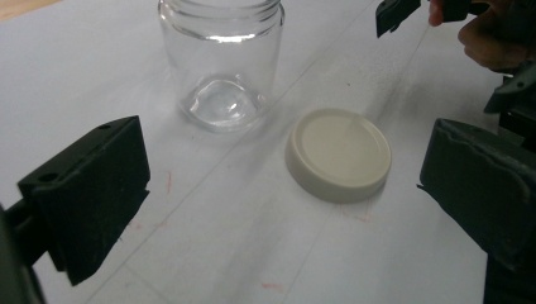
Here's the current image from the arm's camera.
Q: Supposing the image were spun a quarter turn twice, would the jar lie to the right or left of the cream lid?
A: right
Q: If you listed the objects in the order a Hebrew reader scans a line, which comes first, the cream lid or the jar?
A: the cream lid
